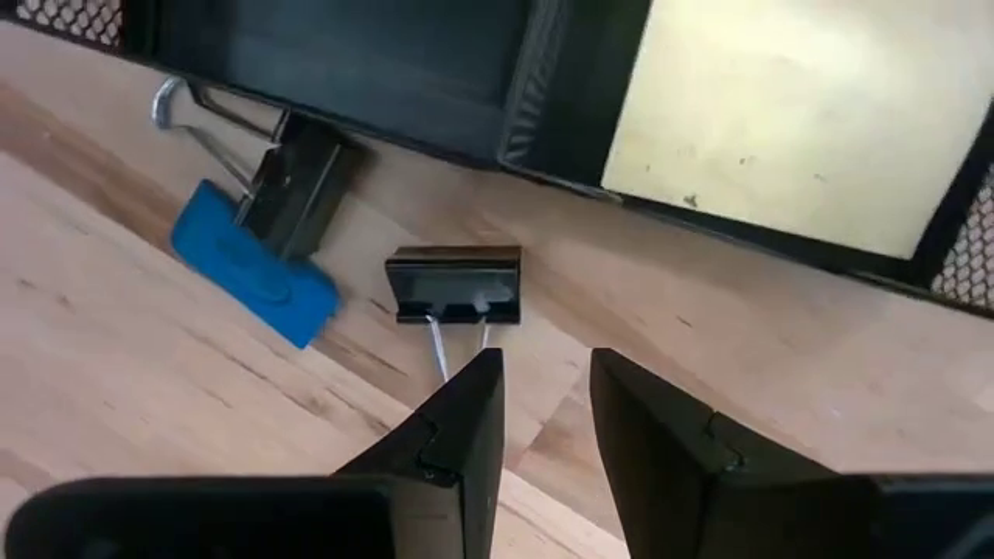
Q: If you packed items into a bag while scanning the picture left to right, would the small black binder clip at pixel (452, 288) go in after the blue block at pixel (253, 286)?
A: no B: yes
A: B
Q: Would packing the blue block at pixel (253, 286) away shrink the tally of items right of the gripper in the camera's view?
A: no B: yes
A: A
